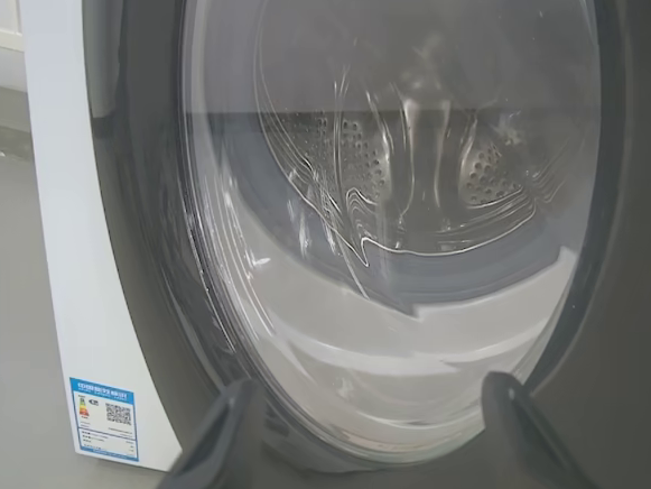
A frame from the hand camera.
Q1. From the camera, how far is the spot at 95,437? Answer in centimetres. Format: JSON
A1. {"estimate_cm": 57.9}

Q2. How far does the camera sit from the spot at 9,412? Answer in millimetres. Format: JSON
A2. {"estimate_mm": 650}

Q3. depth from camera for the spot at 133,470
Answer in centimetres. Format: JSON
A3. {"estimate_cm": 60.4}

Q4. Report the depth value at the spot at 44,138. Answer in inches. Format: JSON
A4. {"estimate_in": 17.4}

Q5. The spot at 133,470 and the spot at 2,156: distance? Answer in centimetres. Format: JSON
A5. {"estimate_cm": 89.5}

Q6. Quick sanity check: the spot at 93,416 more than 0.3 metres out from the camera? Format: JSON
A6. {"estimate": true}

